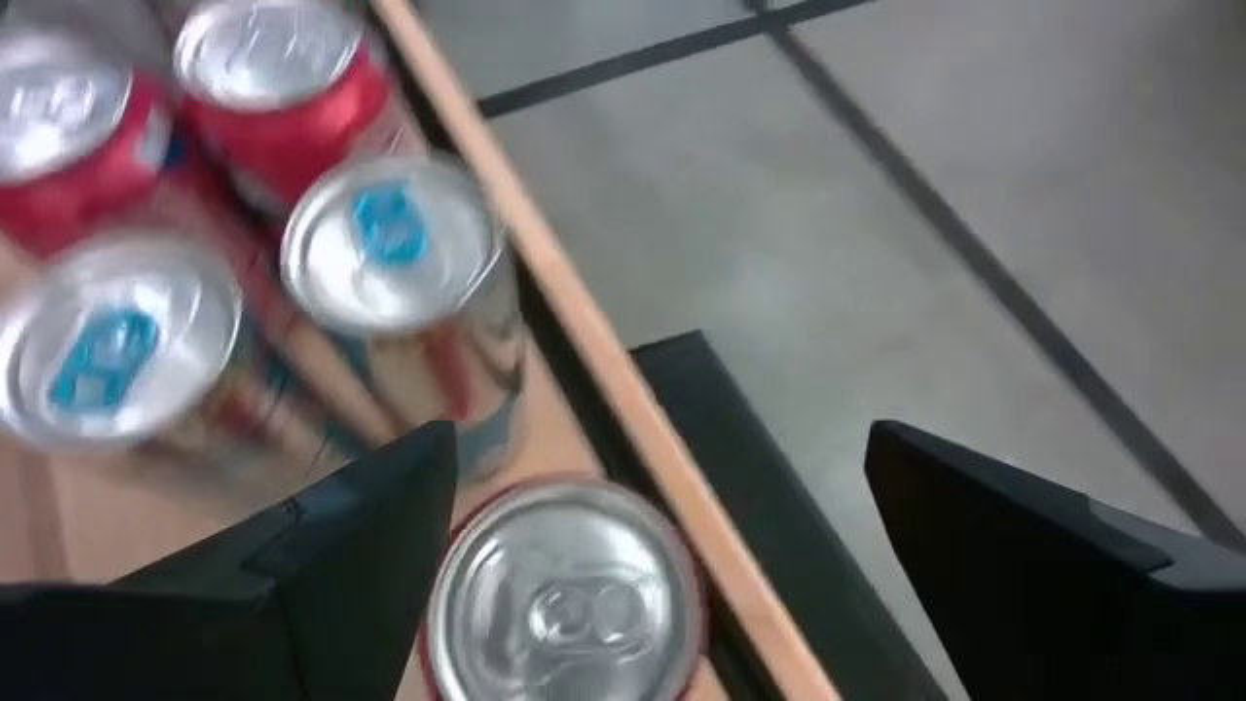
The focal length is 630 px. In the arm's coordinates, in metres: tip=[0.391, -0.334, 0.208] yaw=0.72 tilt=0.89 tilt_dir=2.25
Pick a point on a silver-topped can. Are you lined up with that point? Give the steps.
Silver-topped can: at (565, 596)
Spot straight below the gripper: (659, 505)
Error right in the picture ≈ -0.019 m
Error up in the picture ≈ -0.019 m
Picture right, in the arm's axes = (cos(yaw), sin(yaw)) = (cos(0.72), sin(0.72)) = (0.752, 0.659)
Picture up, in the arm's axes = (-sin(yaw), cos(yaw)) = (-0.659, 0.752)
Move = error right × picture right + error up × picture up = -0.019 × (0.752, 0.659) + (-0.019) × (-0.659, 0.752) = (-0.002, -0.027) m
Target = tip + move = (0.391, -0.334) + (-0.002, -0.027) = (0.389, -0.361) m
Distance to move = √((-0.002)² + (-0.027)²) = 0.027 m
Lined up (within 0.02 m)? 0.027 ≥ 0.02, so no
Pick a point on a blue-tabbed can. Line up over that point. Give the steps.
Blue-tabbed can: at (390, 246)
Spot straight below the gripper: (659, 505)
Error right in the picture ≈ -0.065 m
Error up in the picture ≈ 0.057 m
Picture right, in the arm's axes = (cos(yaw), sin(yaw)) = (cos(0.72), sin(0.72)) = (0.752, 0.659)
Picture up, in the arm's axes = (-sin(yaw), cos(yaw)) = (-0.659, 0.752)
Move = error right × picture right + error up × picture up = -0.065 × (0.752, 0.659) + 0.057 × (-0.659, 0.752) = (-0.086, 0.000) m
Target = tip + move = (0.391, -0.334) + (-0.086, 0.000) = (0.305, -0.334) m
Distance to move = √((-0.086)² + 0.000²) = 0.086 m
Already lined up (within 0.02 m)? 0.086 ≥ 0.02, so no
